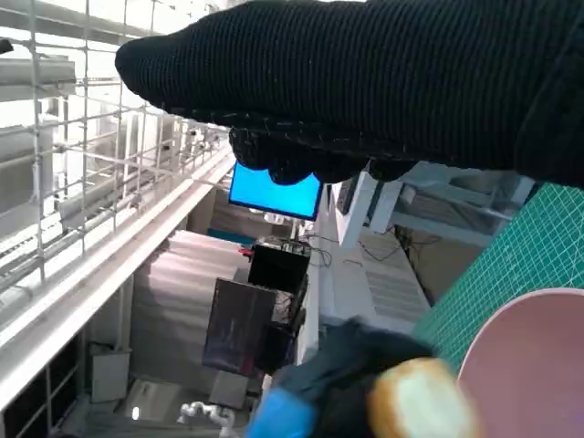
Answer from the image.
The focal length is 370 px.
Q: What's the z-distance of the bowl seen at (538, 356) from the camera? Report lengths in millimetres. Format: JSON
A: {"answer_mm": 252}
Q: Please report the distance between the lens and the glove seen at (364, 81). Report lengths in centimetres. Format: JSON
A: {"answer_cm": 6.3}
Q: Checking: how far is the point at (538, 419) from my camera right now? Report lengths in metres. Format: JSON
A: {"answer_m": 0.252}
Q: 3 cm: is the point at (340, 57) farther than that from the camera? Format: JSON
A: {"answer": true}
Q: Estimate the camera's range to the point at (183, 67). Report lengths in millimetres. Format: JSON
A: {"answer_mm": 73}
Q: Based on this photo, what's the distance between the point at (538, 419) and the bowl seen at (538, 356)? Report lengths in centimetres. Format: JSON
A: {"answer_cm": 4.3}
